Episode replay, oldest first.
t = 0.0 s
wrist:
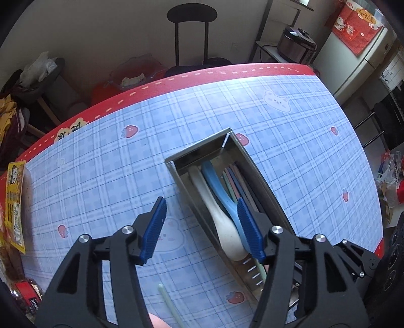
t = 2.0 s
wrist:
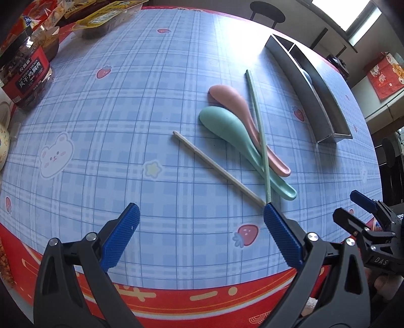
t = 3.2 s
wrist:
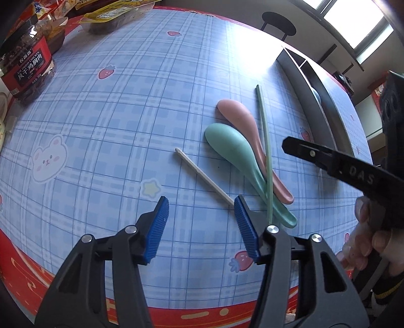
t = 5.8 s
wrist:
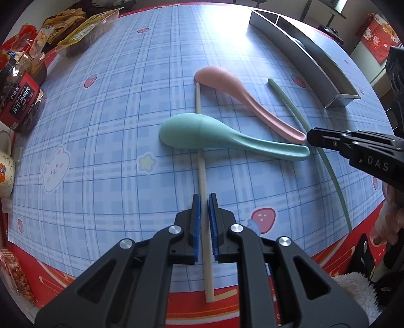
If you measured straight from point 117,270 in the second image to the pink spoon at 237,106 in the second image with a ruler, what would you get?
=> 225 mm
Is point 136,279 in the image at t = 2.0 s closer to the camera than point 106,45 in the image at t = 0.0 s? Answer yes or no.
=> yes
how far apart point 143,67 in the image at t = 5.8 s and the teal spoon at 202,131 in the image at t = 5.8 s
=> 144 mm
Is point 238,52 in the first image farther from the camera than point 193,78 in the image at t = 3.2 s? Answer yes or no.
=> yes
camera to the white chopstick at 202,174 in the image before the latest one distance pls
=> 148 mm
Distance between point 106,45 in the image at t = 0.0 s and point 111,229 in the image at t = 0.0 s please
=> 958 mm
